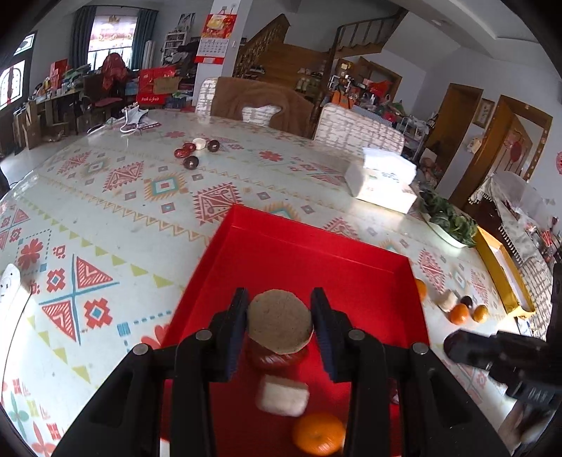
> Which one's further back, point 264,396 or point 362,319?
point 362,319
> I want to know how far point 264,402 is from the camera. Answer in m.
0.113 metres
> How far is point 345,175 from me, looking through this camera (m)?
0.455 metres
